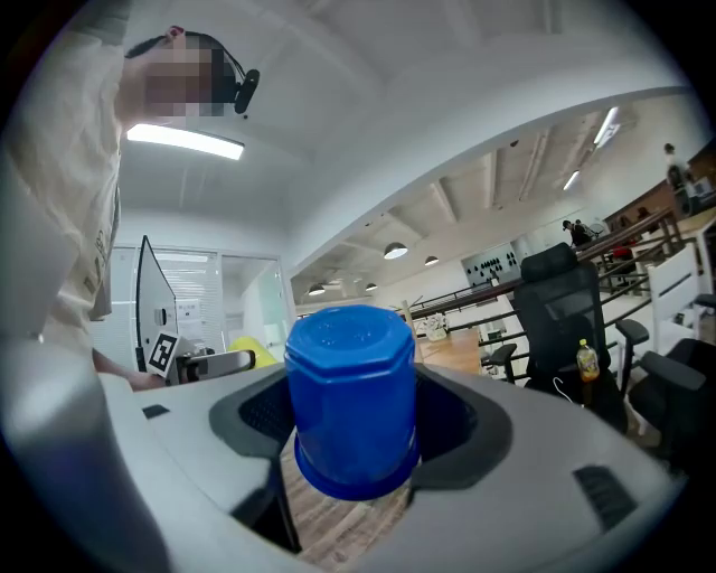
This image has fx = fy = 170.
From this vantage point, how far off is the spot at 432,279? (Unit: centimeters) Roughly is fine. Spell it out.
six hundred eighty-three centimetres

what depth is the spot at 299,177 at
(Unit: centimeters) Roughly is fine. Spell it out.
two hundred fifty-seven centimetres

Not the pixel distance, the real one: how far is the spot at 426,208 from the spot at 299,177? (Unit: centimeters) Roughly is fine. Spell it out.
three hundred ninety-six centimetres

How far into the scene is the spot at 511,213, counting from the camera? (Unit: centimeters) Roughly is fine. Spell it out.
four hundred sixty-three centimetres

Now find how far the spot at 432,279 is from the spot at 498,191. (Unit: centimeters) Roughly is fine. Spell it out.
four hundred nine centimetres

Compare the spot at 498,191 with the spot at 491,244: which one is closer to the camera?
the spot at 498,191

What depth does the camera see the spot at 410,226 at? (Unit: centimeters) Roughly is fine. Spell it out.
five hundred fifty-three centimetres

